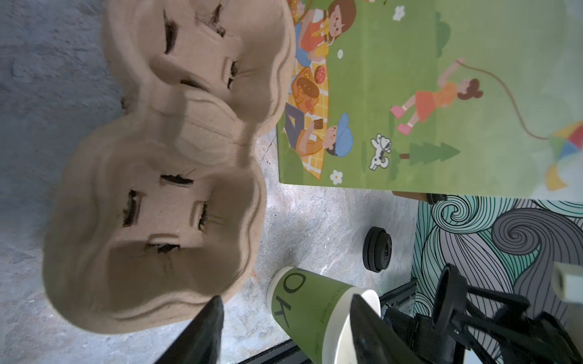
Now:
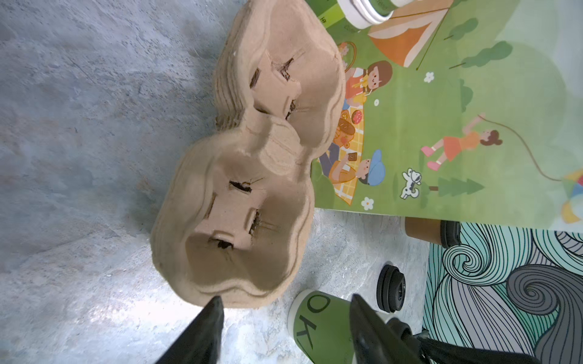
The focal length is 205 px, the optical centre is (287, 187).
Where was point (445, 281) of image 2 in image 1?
[434, 232]
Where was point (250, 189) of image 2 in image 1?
[190, 181]
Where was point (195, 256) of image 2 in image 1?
[120, 273]
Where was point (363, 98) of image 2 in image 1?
[325, 49]
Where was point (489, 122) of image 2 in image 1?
[468, 68]
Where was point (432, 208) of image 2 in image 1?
[403, 179]
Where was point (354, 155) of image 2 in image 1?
[320, 121]
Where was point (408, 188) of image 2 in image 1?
[377, 158]
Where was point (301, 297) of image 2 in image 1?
[278, 276]
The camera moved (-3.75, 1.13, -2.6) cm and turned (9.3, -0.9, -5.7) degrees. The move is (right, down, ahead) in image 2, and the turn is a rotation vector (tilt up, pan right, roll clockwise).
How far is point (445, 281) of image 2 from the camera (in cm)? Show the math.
In image 1: (434, 232)
Lens distortion: small, but non-square pixels can throw off triangulation
Depth ~ 68.2 cm
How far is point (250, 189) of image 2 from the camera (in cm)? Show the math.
In image 1: (190, 181)
Lens distortion: small
Without the rotation = (190, 181) rotated by (-9.3, 0.9, 5.7) degrees = (193, 205)
Disparity in x = 193 - 250 = -57 px
Pixels from centre = 193 - 287 = -94 px
Depth = (focal length * move right - pixels from centre * move ahead) / disparity = (205 * (-3.75) - (-94) * (-2.6)) / (-57) = (-768.75 - 244.4) / (-57) = -1013.15 / (-57) = 17.8 cm
